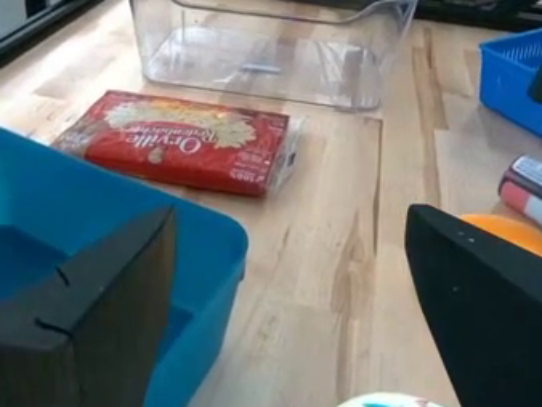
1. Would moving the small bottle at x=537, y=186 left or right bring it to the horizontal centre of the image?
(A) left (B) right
A
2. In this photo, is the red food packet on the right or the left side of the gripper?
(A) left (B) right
A
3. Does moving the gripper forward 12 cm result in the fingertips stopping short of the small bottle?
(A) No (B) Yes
B
